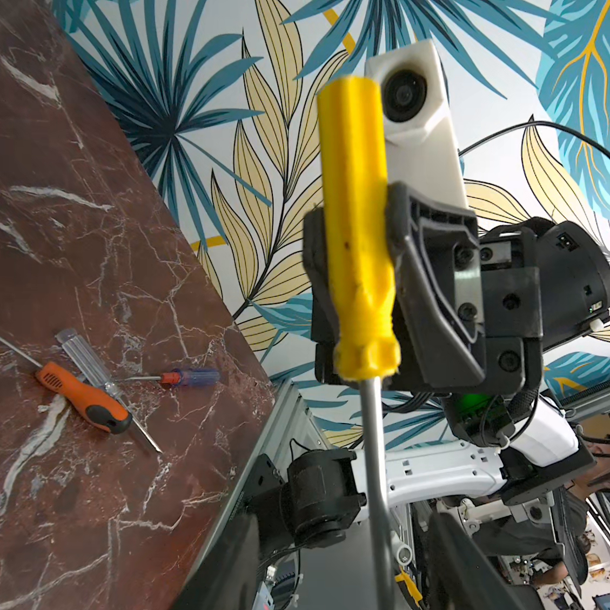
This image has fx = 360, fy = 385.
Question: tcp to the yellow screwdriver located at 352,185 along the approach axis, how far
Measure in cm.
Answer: Estimated 2.4 cm.

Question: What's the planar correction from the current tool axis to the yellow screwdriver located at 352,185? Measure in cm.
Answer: In the tool frame, pointing the fingers straight at the yellow screwdriver located at 352,185 calls for a shift of 0.2 cm to the right and 7.7 cm up.

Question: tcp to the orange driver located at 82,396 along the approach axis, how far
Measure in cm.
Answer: Estimated 19.0 cm.

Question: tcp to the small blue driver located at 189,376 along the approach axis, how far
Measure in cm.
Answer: Estimated 30.9 cm.

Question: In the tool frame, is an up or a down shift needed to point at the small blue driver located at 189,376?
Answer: In the tool frame, pointing straight at the small blue driver located at 189,376 requires the gripper to move down.

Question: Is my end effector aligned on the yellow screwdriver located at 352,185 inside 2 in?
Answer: no

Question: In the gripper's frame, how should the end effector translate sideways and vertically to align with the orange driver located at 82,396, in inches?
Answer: The alignment correction needed for the orange driver located at 82,396 in the end effector's frame is 8.8 in to the left and 4.2 in down.

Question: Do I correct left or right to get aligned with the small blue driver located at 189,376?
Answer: The small blue driver located at 189,376? left.

